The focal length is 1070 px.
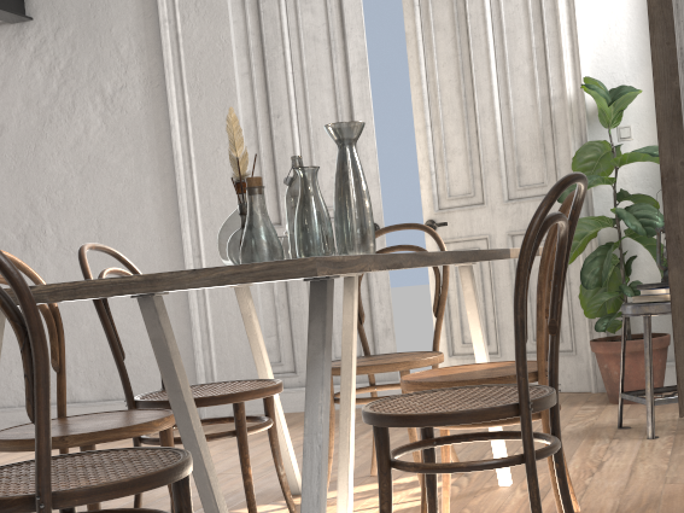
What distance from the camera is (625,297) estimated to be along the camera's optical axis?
5.13 meters

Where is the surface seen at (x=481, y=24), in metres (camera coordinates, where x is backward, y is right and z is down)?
(-5.95, 0.78, -1.28)

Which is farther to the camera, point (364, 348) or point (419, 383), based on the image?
point (364, 348)

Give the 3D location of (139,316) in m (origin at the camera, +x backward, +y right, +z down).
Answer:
(-6.47, -1.19, 0.36)

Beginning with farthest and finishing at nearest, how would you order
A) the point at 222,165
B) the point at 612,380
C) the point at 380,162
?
the point at 380,162 → the point at 222,165 → the point at 612,380

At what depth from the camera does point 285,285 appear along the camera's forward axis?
20.3 feet

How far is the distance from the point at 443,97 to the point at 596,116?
1.00m

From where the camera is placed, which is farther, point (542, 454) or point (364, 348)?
point (364, 348)

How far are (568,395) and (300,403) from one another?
60.2 inches

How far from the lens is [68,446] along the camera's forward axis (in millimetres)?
2457

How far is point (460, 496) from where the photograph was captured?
3.41 m

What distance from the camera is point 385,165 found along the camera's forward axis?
48.0 m

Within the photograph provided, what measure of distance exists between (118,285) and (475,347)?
1815 millimetres

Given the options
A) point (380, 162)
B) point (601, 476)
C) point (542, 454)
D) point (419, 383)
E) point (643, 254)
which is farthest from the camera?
point (380, 162)

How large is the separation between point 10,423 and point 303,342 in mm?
1985

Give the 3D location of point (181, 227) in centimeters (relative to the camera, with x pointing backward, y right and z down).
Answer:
(-631, -92, -16)

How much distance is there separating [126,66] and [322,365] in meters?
4.80

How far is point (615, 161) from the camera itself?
5.11m

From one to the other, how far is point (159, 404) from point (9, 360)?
13.3ft

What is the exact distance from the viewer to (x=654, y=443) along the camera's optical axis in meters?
3.94

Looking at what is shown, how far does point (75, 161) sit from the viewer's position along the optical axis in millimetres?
6595

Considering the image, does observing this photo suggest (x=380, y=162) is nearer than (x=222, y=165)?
No

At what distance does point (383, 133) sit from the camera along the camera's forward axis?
47.9 m
